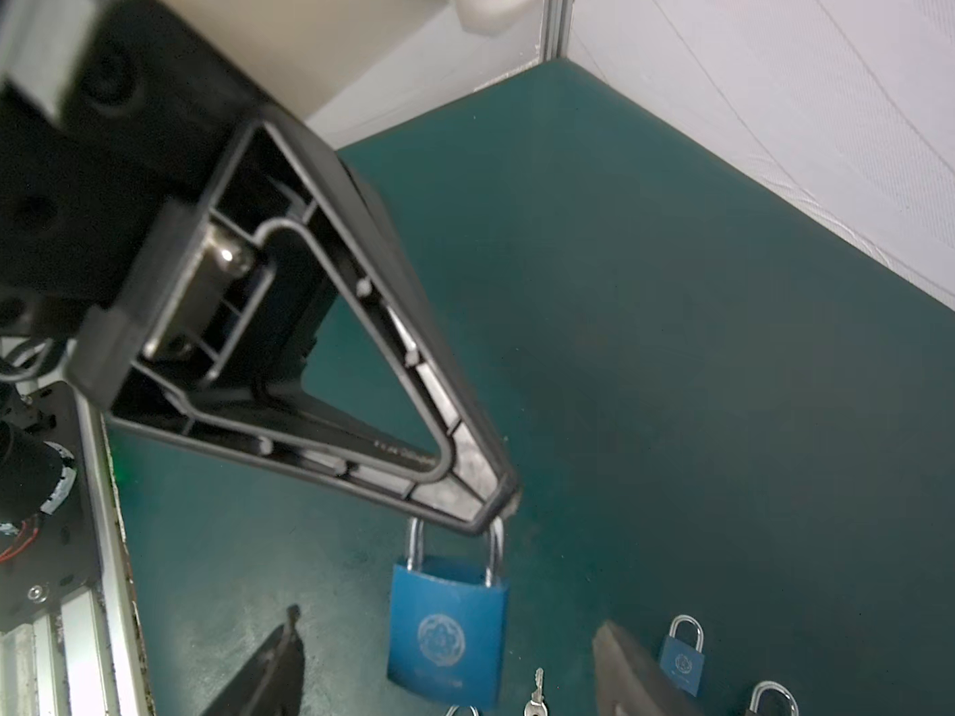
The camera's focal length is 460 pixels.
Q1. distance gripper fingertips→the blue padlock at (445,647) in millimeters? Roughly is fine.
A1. 5 mm

